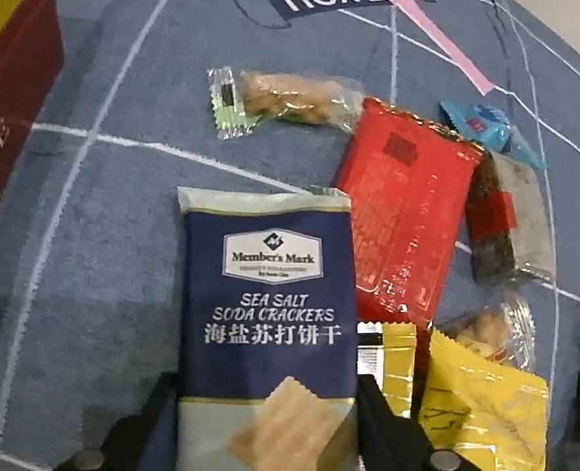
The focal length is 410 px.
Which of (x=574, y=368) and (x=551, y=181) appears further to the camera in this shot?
(x=551, y=181)

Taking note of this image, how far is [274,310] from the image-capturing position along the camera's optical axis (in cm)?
11.6

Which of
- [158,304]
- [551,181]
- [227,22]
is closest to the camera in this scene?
[158,304]

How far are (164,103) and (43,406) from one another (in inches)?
4.93

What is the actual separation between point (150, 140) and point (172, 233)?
0.04m

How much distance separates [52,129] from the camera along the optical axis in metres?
0.14

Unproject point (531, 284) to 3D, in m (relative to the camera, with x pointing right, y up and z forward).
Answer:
(0.133, -0.024, 0.194)

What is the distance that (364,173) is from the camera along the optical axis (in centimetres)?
16.0

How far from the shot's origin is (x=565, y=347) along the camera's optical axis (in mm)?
192

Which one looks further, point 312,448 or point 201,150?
point 201,150

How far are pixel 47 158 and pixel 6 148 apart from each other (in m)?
0.02

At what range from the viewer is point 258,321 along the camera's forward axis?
114 millimetres

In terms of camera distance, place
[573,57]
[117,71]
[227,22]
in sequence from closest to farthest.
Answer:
1. [117,71]
2. [227,22]
3. [573,57]

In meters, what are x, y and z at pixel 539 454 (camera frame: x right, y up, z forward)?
(0.097, -0.080, 0.116)

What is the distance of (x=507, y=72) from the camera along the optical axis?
25.1 cm

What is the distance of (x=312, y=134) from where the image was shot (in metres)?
0.17

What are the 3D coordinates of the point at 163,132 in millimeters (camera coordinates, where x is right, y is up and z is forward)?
(-50, 42, 152)

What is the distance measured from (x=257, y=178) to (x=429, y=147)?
78mm

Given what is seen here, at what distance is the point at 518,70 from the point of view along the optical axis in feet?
0.85

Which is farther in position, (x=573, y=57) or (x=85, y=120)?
(x=573, y=57)

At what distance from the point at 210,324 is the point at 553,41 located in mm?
419

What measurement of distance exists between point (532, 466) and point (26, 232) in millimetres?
205

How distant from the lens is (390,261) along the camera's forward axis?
0.483 ft
